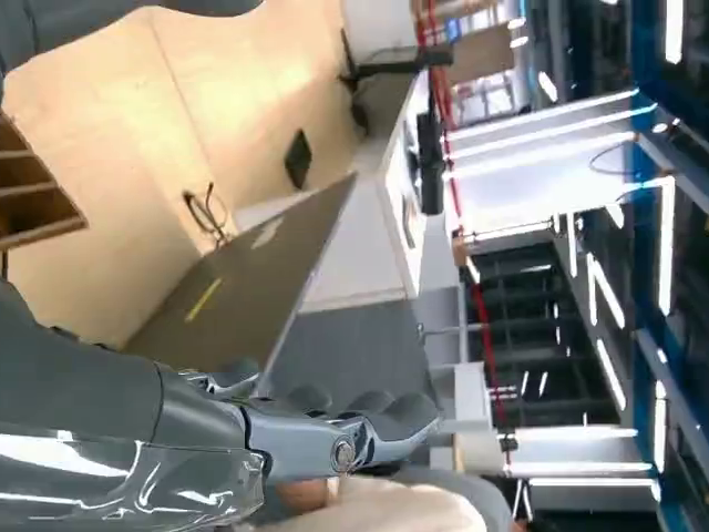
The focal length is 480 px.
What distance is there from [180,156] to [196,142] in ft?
0.196

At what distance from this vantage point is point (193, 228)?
0.648 meters

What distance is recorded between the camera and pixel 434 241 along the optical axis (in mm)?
4337

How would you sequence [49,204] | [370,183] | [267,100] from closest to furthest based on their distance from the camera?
[49,204] → [370,183] → [267,100]

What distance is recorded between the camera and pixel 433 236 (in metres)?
4.329

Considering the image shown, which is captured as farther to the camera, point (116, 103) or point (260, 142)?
point (260, 142)

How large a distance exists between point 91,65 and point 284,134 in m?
0.555

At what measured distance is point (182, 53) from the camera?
0.688 metres

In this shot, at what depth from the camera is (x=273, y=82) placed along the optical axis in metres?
1.026

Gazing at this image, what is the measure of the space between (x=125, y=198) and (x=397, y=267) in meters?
0.405

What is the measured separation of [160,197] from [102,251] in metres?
0.130

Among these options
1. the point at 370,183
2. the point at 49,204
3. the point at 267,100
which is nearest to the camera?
the point at 49,204

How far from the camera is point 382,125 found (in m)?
1.726

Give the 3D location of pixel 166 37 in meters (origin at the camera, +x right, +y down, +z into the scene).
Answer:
(-0.263, -0.321, 0.649)

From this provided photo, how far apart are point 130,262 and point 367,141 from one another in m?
1.339

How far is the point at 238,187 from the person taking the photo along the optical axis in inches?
31.21

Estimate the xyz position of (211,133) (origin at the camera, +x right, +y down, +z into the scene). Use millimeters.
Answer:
(-226, -209, 739)

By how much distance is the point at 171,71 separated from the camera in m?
0.651

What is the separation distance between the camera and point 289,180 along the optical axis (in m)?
1.026

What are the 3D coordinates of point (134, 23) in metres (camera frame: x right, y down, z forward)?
(-0.278, -0.306, 0.581)

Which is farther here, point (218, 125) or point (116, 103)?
point (218, 125)

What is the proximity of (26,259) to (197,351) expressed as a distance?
18.9 centimetres
